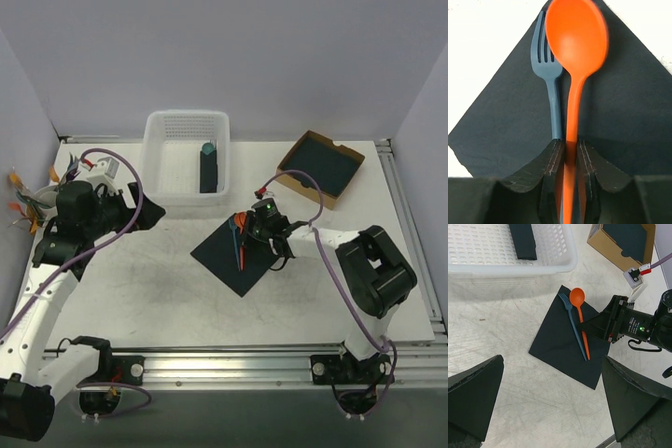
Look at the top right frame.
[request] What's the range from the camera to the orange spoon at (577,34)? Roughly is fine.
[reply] Approximately 12 centimeters
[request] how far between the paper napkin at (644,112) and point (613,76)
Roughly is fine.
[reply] Approximately 3 centimeters
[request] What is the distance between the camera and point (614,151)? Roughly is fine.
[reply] Approximately 15 centimeters
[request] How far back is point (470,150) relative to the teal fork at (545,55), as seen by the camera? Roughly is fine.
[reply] Approximately 8 centimeters
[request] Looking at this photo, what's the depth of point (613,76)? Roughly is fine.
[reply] Approximately 14 centimeters
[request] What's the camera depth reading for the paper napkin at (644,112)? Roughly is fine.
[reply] Approximately 13 centimeters
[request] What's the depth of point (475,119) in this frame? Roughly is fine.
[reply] Approximately 21 centimeters
